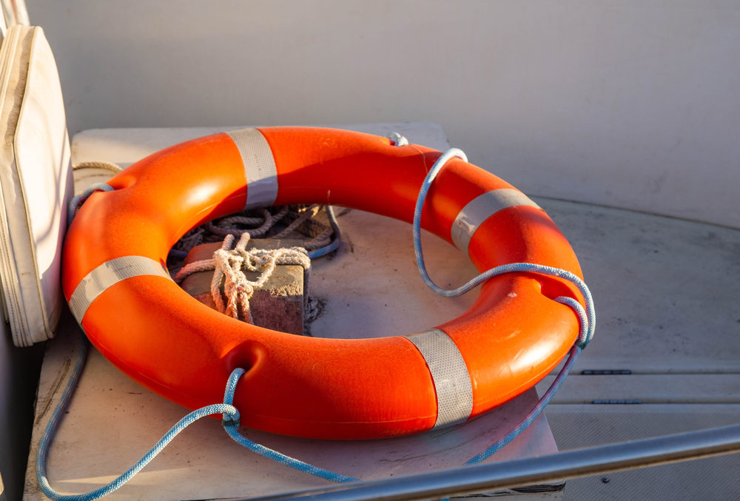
**Question:** How far does the knotted rope at (238, 270) sit from the reflective silver stripe on lifebuoy at (446, 376)?
A: 0.2 m
B: 0.1 m
C: 0.3 m
**Answer:** C

**Question:** Actual length of the life ring, please.
A: 0.7 m
B: 1.1 m
**Answer:** A

**Question:** Would the reflective silver stripe on lifebuoy at (446, 376) make it through a 0.018 m-wide passage?
A: Yes
B: No
**Answer:** B

**Question:** What's the z-distance of the life ring from the camera?
A: 2.3 m
B: 1.3 m
C: 0.7 m
D: 0.4 m
**Answer:** B

